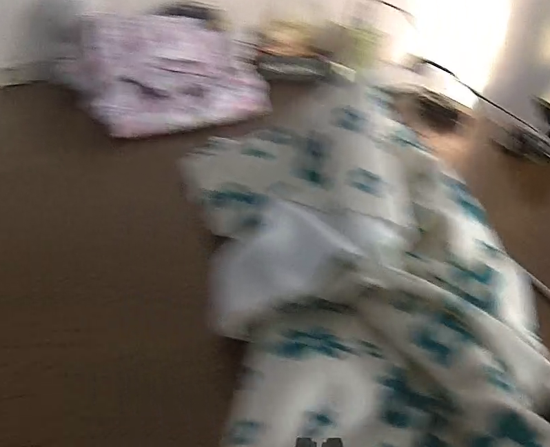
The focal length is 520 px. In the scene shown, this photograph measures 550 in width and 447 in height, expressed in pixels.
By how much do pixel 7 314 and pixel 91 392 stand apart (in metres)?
0.073

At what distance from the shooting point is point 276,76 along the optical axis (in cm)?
68.2

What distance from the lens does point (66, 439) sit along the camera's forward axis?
0.170 metres

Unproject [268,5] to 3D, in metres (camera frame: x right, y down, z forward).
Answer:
(-0.015, -0.336, 0.737)

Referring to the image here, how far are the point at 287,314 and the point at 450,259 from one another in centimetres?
8.2

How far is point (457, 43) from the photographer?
853mm

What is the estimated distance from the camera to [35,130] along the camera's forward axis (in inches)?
18.08

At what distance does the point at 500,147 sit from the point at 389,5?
1.085ft

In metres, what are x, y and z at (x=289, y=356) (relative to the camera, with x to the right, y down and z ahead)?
(0.006, 0.051, 0.195)

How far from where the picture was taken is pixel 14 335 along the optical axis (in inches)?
8.52

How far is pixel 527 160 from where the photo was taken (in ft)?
1.829

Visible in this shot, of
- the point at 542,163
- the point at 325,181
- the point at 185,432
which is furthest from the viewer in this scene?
the point at 542,163

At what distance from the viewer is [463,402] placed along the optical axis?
173 millimetres

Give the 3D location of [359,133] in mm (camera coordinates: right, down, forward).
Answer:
(41, -46, 254)

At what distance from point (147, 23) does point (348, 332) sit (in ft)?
1.496

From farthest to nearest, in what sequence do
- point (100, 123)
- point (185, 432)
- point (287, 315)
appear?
point (100, 123), point (287, 315), point (185, 432)

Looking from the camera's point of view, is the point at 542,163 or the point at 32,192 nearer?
the point at 32,192

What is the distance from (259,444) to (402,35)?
0.799 meters

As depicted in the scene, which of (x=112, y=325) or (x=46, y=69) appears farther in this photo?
(x=46, y=69)

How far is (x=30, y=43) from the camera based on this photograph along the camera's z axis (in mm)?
644

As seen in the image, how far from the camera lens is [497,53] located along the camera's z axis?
34.84 inches

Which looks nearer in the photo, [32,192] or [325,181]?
[325,181]

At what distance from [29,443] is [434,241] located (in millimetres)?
201
